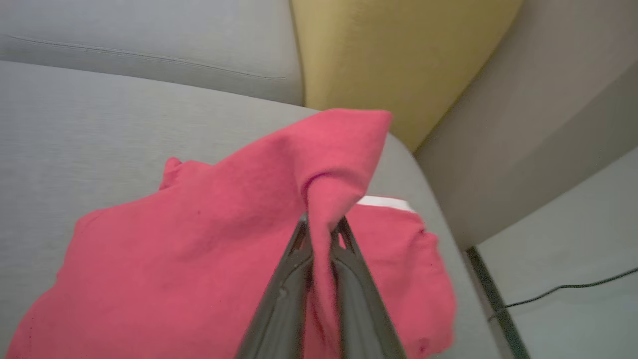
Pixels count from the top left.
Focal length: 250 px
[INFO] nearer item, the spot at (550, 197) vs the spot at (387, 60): The spot at (387, 60)
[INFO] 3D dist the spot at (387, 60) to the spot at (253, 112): 25.5 cm
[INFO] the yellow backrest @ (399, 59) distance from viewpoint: 42.6 cm
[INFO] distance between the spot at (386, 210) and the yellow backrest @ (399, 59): 31.1 cm
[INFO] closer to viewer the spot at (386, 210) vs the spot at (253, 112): The spot at (386, 210)
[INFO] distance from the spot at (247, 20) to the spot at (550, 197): 80.7 cm
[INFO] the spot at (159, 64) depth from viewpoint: 43.7 cm
